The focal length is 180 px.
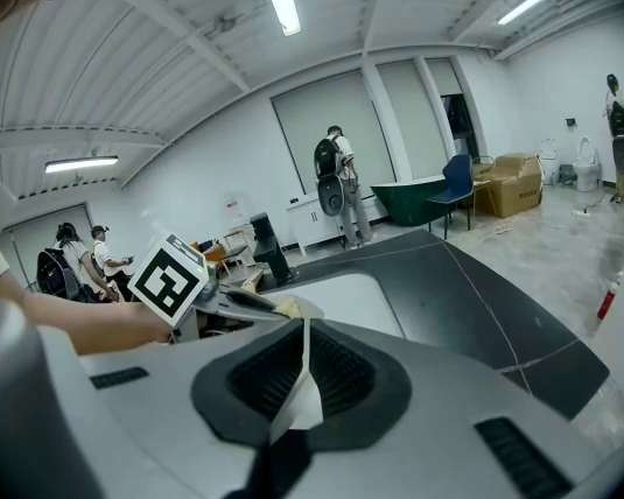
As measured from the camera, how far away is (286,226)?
3.075 metres

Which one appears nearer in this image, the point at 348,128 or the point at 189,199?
the point at 348,128

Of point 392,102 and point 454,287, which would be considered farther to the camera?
point 392,102

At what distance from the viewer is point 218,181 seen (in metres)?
2.829

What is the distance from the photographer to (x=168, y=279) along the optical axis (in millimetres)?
143

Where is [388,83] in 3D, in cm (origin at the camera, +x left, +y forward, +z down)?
(-129.6, 204.1, -269.9)

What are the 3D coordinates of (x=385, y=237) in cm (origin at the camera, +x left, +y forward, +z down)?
(-99.6, 228.0, -15.8)

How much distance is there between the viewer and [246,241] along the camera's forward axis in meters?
2.810

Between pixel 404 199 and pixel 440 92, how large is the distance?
2.292m

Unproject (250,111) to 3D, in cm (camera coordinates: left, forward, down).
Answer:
(105.5, 238.9, -235.1)

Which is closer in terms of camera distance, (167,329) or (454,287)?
(167,329)

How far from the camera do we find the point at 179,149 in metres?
2.619

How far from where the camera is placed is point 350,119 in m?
2.437

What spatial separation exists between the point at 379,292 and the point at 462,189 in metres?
2.053

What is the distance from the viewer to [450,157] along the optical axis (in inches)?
90.89

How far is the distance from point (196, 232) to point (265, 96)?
291.7 cm

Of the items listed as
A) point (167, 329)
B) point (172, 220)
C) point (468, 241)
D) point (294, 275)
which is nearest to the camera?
point (167, 329)

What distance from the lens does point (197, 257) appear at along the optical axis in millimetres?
196

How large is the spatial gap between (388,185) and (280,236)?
77.89 inches

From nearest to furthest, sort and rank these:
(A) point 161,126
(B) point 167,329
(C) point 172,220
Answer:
(B) point 167,329 → (A) point 161,126 → (C) point 172,220

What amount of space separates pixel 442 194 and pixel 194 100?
3.875 metres

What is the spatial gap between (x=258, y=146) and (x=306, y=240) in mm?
1814

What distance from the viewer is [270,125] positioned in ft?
8.153
